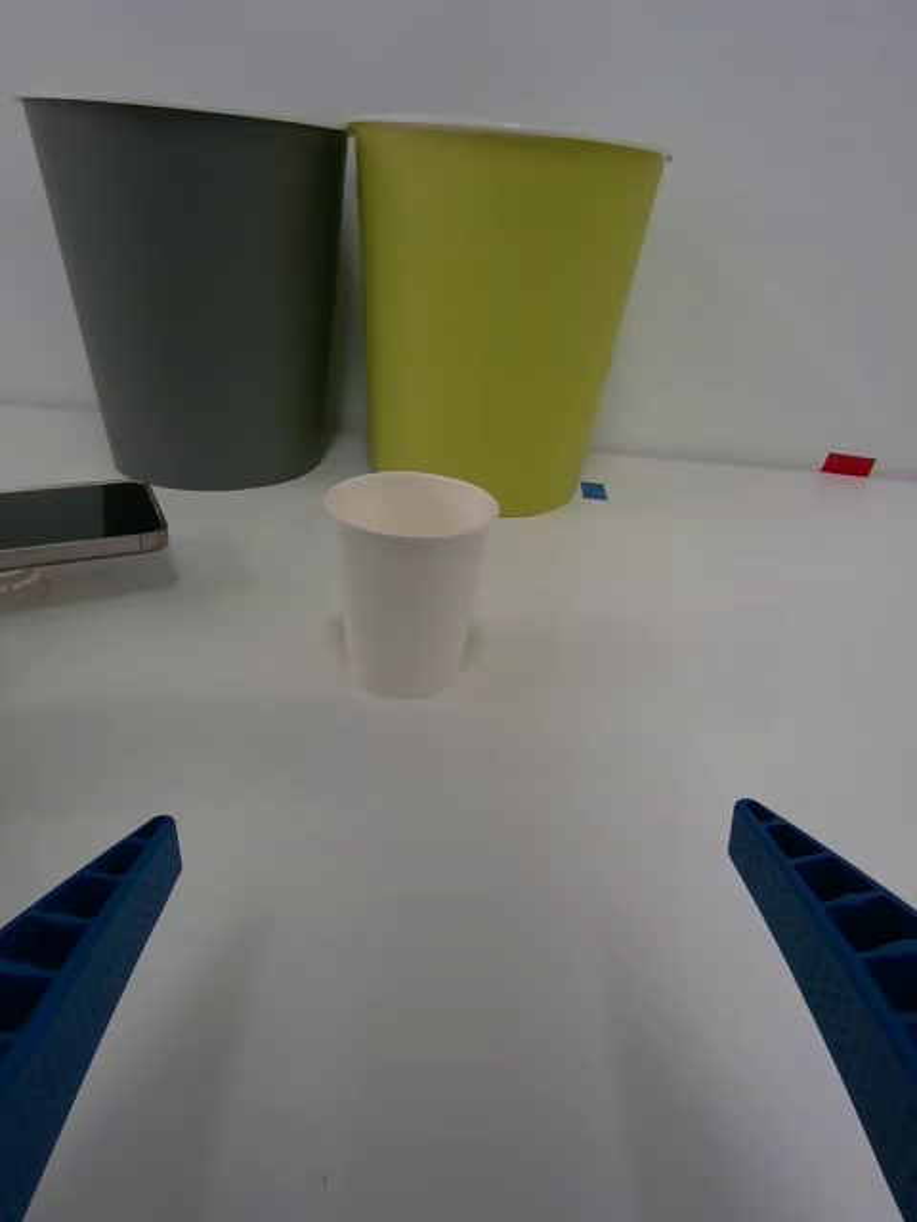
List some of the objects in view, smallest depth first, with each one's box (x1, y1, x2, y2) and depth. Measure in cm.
white paper cup: [325, 472, 499, 697]; 28.1 cm
smartphone: [0, 481, 168, 571]; 37.1 cm
yellow-green bin: [350, 118, 667, 516]; 42.7 cm
dark gray bin: [23, 97, 348, 489]; 43.9 cm

